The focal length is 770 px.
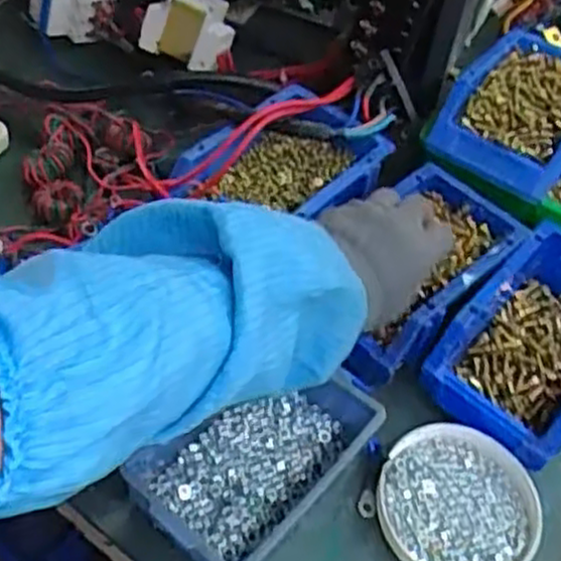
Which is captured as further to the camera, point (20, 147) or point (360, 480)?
point (20, 147)

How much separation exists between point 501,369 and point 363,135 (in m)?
0.219

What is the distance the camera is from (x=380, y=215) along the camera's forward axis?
0.527 metres

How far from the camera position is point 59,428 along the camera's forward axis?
0.946 feet

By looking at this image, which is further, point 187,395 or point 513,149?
point 513,149

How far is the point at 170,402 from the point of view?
35.2 cm

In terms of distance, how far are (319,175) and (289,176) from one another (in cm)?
2.7

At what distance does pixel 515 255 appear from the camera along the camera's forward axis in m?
0.588

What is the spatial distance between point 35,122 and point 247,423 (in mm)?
383

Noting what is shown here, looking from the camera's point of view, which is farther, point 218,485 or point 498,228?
point 498,228

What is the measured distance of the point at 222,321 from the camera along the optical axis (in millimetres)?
384

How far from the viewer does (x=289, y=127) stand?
636 millimetres

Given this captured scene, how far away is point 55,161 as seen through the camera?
2.194 ft

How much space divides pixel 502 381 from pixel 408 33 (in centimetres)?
32.5

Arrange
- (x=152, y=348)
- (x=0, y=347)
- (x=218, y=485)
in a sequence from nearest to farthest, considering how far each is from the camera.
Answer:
1. (x=0, y=347)
2. (x=152, y=348)
3. (x=218, y=485)

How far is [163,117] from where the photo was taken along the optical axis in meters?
0.760

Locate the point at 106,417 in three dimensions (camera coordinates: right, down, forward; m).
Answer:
(-0.068, 0.053, 0.302)

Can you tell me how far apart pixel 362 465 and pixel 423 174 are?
0.244m

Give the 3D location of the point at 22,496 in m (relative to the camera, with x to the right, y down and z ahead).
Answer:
(-0.097, 0.081, 0.294)

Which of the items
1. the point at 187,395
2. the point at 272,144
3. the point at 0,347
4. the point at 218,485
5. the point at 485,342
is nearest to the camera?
the point at 0,347

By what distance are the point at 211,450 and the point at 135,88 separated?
14.31 inches

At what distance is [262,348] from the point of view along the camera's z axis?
1.298 feet

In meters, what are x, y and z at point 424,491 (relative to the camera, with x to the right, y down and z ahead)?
(0.096, 0.140, 0.529)
